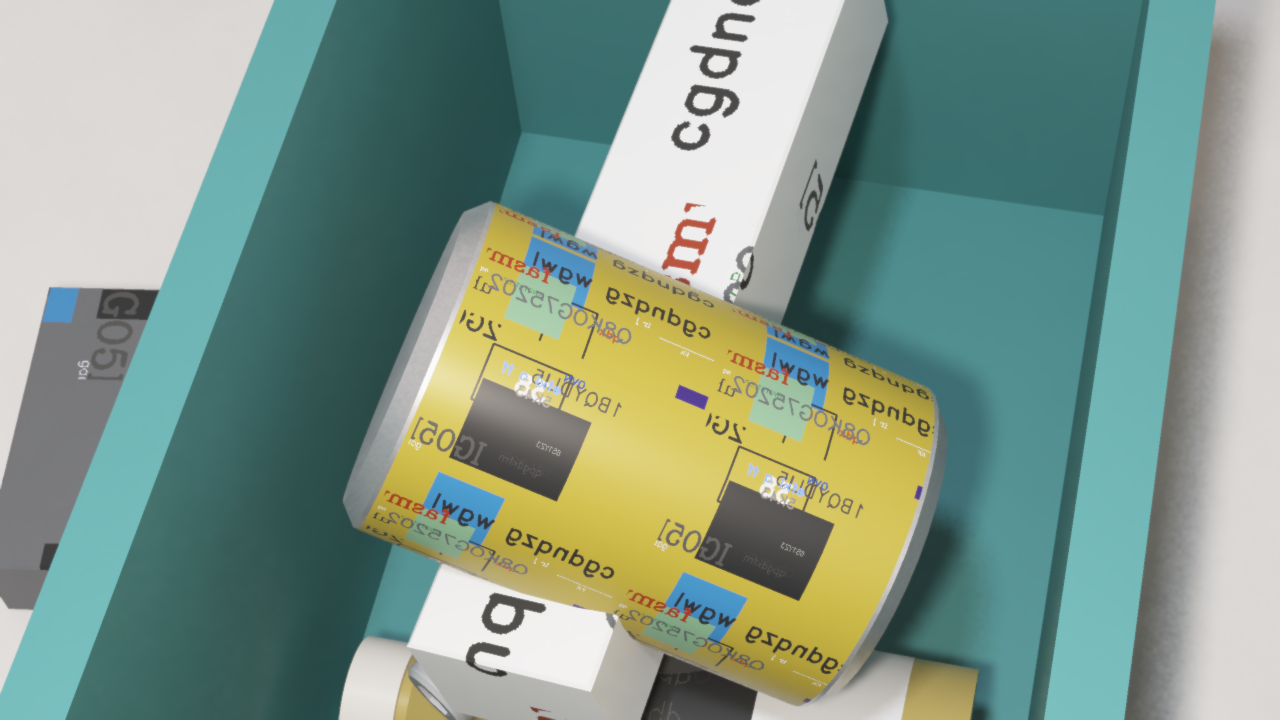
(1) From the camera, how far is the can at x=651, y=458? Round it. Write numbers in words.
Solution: Forty-six centimetres
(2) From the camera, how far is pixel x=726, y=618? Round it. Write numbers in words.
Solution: Forty-seven centimetres
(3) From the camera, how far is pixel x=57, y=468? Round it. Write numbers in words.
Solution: Sixty-two centimetres
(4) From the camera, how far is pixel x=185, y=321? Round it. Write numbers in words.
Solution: Forty-seven centimetres
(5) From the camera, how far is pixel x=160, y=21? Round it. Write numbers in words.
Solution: Seventy-four centimetres
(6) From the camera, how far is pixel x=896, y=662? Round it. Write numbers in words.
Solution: Fifty-four centimetres
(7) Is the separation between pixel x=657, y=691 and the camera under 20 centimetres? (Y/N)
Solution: N
